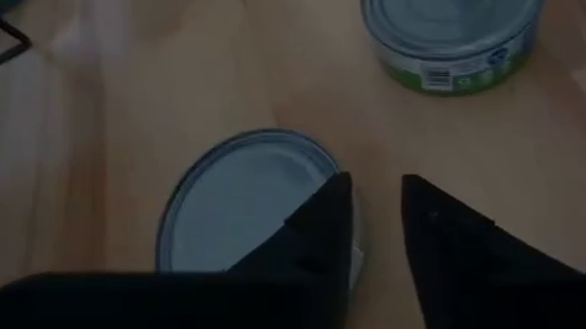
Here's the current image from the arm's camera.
### To point the jaws dead-on at the green-labelled tin @ (455, 8), how much should they move horizontally and vertically in the end effector's frame? Reply in plain English.
4.1 cm right and 4.3 cm up to line up with the green-labelled tin @ (455, 8).

### The green-labelled tin @ (455, 8): still ahead of the fingertips after they advance 20 cm in the direction they face? Reply YES or NO.
NO

